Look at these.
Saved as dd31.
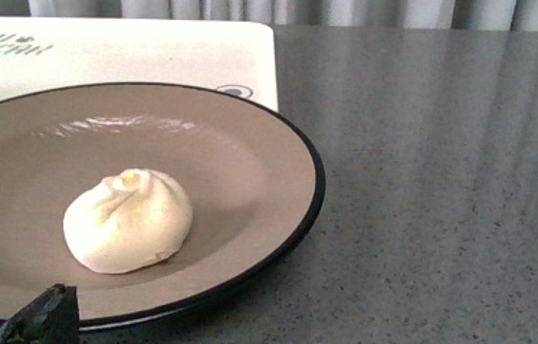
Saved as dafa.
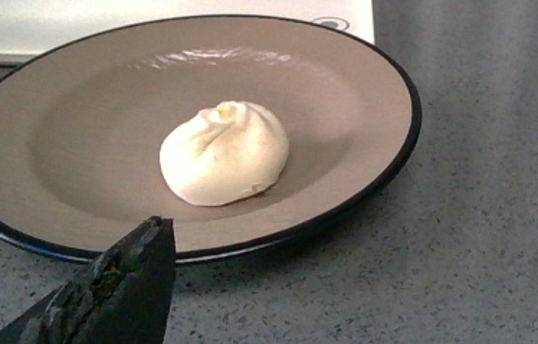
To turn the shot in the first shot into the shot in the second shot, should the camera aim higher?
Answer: no
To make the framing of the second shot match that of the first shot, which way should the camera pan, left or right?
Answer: right
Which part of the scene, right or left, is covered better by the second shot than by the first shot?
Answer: left
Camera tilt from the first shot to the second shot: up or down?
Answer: down
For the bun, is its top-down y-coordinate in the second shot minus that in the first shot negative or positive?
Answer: negative
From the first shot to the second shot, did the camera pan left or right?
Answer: left
